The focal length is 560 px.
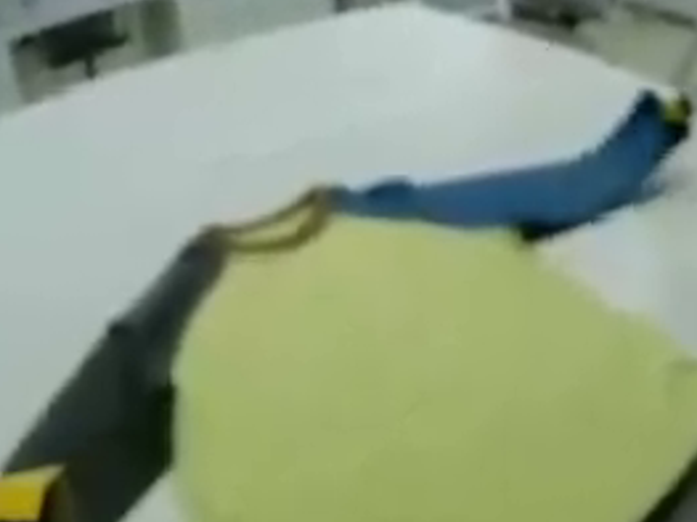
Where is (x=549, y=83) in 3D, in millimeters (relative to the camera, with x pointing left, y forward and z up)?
(-331, 861, 296)

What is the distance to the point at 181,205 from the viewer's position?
0.620 metres

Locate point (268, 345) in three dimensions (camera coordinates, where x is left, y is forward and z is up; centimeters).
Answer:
(6.2, 43.3, -6.6)

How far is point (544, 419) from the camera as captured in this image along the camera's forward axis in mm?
353

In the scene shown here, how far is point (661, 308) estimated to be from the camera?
1.393ft

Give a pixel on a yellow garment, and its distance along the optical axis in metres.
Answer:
(420,419), 0.364 metres

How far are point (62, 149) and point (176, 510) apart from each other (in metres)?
0.668

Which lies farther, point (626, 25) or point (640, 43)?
point (626, 25)

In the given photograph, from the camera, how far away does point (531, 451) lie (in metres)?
0.334

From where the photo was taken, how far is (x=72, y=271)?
1.753 ft

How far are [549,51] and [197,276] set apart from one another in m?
0.850

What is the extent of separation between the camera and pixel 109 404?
0.393 metres

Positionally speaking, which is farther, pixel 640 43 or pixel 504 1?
pixel 640 43

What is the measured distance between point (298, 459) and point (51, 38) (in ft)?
10.772

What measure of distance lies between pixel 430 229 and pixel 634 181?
0.256 m

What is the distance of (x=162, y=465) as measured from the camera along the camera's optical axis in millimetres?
350

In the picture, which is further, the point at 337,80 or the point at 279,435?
the point at 337,80

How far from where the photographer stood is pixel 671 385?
0.355 m
